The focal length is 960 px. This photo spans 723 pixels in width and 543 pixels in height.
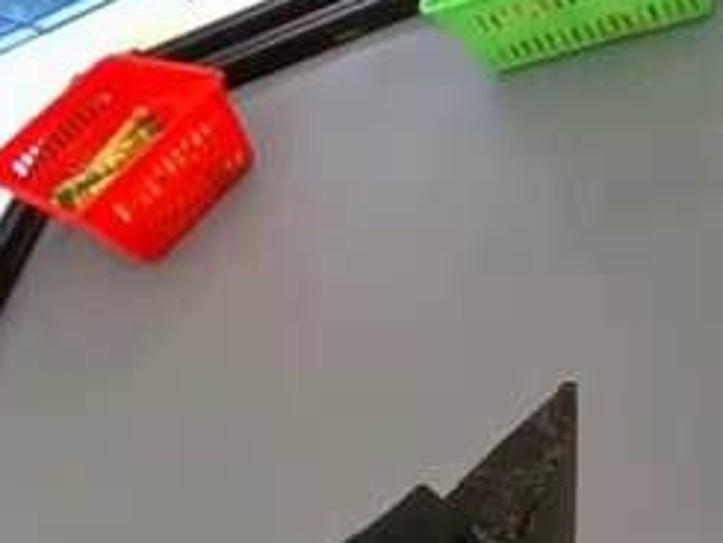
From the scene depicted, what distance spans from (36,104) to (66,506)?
3.027 meters

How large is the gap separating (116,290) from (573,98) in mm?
277

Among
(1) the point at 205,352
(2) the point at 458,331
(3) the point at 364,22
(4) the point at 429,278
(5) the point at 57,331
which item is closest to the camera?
(2) the point at 458,331

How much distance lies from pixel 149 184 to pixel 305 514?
24.1 cm

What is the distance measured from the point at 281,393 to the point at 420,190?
0.123 metres

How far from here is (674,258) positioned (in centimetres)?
36.6

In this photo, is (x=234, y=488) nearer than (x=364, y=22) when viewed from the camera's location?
Yes

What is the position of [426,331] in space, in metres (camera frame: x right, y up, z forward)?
(0.029, -0.026, 0.415)

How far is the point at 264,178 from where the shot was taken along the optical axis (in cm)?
57.4

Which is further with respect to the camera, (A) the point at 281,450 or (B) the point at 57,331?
(B) the point at 57,331

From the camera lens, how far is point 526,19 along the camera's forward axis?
0.481m

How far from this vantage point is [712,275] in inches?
13.74

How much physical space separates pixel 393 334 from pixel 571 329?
0.282 feet

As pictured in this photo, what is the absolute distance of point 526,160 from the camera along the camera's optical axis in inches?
17.99

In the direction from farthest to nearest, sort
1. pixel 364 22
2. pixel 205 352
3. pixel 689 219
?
pixel 364 22 → pixel 205 352 → pixel 689 219

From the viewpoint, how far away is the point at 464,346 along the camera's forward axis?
397 mm

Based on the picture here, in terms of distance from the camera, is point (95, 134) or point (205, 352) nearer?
point (205, 352)

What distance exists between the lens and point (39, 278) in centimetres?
62.6

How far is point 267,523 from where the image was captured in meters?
0.392

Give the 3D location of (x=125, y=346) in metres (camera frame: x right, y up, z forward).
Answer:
(-0.118, -0.039, 0.530)

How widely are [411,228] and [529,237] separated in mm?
69

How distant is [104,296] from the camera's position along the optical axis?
1.883 ft

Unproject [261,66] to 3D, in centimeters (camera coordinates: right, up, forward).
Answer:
(-6.4, 13.8, 66.6)
